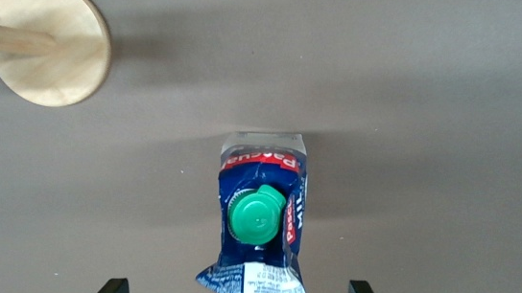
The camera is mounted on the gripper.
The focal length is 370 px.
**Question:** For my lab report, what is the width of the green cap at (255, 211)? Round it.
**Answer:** About 3 centimetres.

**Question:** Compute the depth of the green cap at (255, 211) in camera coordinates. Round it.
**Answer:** It's 21 centimetres away.

